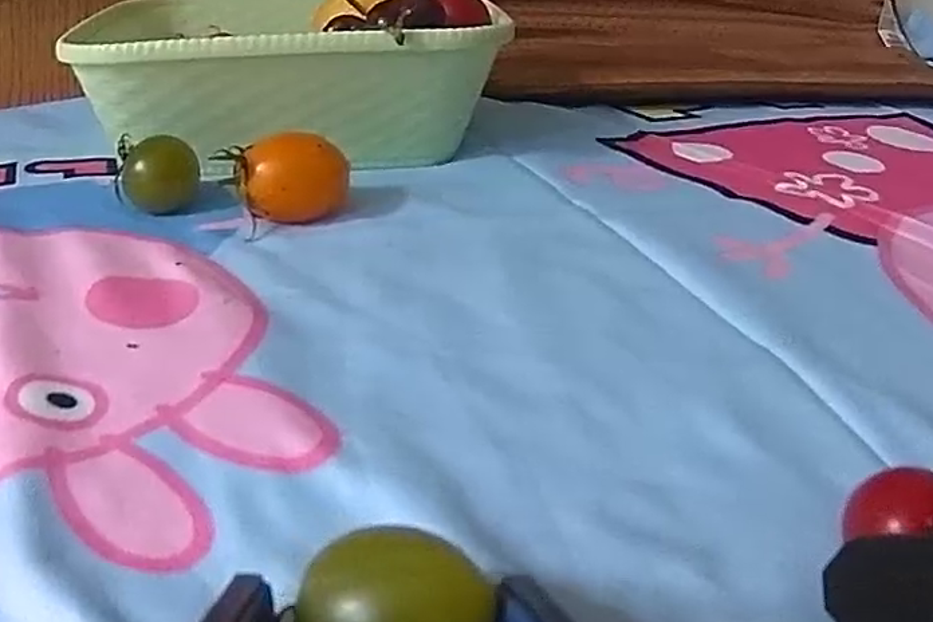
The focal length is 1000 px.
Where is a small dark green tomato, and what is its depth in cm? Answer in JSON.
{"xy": [158, 172], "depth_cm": 31.8}
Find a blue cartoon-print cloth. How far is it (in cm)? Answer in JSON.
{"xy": [641, 321], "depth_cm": 26.3}
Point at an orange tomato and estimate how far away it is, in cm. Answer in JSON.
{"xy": [292, 176], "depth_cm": 30.8}
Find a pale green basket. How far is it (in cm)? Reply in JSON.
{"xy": [286, 91], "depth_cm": 34.2}
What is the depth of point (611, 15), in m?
0.59
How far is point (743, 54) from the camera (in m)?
0.56
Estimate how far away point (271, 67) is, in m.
0.33
